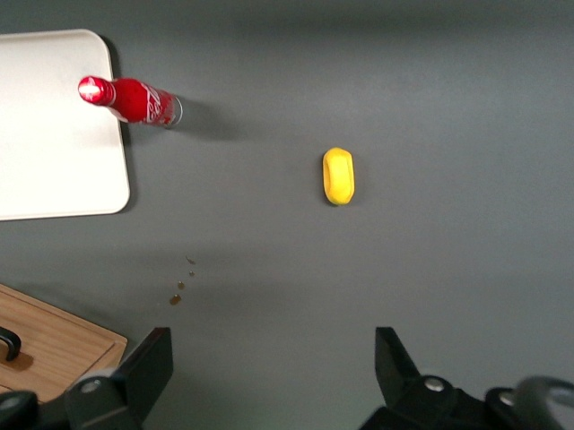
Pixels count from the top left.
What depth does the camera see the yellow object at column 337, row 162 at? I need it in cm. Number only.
47.8
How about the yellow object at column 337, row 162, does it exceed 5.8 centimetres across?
no
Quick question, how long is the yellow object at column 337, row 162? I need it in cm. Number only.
8.2
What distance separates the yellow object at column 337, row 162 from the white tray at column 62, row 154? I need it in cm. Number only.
41.9
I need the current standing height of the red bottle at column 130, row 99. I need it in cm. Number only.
18.5
